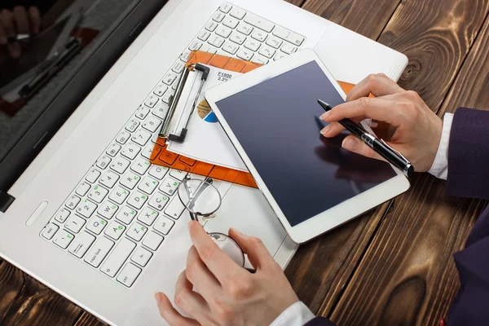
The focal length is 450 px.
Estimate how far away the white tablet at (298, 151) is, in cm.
63.4
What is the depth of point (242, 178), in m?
0.654
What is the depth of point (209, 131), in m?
0.667
